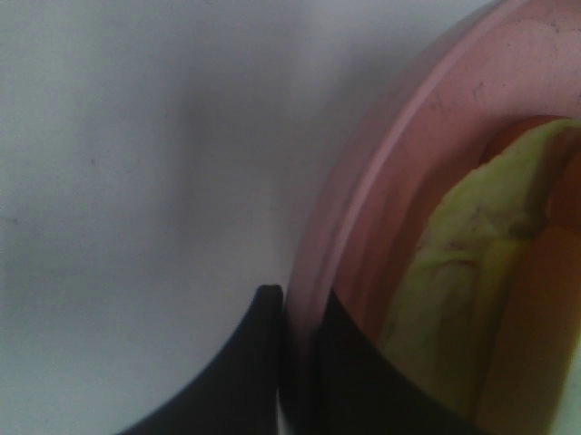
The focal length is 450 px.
**Question:** Camera-to-spot at (369, 294) range in cm?
**Answer:** 12.5 centimetres

**Question:** Find the depth of the spot at (332, 192). Report lengths in cm.
**Answer:** 9.8 centimetres

**Question:** What is the range offset of the spot at (37, 321) behind the spot at (457, 160) in cm?
**Answer:** 3.0 centimetres

**Question:** Camera-to-spot at (207, 103) range in cm?
**Answer:** 17.7 centimetres

**Question:** Checking: how far is the spot at (122, 14) from my camera right now in cm?
**Answer:** 16.0 centimetres

**Question:** is the camera less than 5 centimetres away from the spot at (229, 344)
Yes or no?
**Answer:** No

**Question:** Roughly how far is the spot at (207, 103) from the spot at (369, 294) in the actual scene in cm?
**Answer:** 9.9 centimetres

